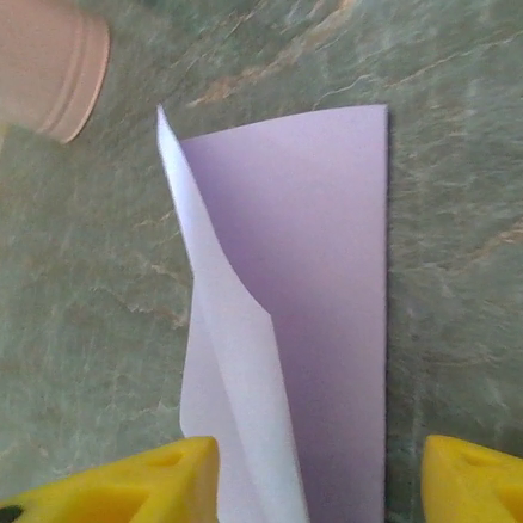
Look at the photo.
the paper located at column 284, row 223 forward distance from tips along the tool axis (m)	0.08
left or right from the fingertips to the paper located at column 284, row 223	left
